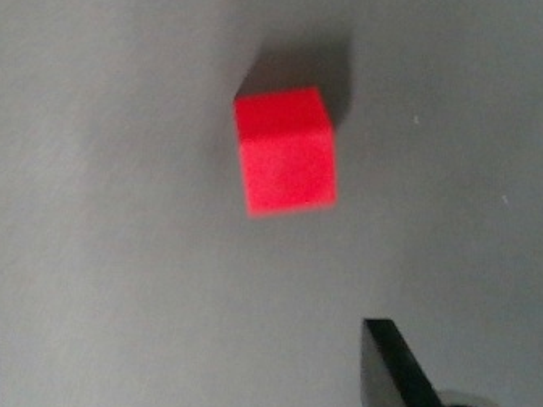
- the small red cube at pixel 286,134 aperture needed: 4 centimetres
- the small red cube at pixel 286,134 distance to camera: 23 centimetres
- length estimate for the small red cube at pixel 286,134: 5 centimetres
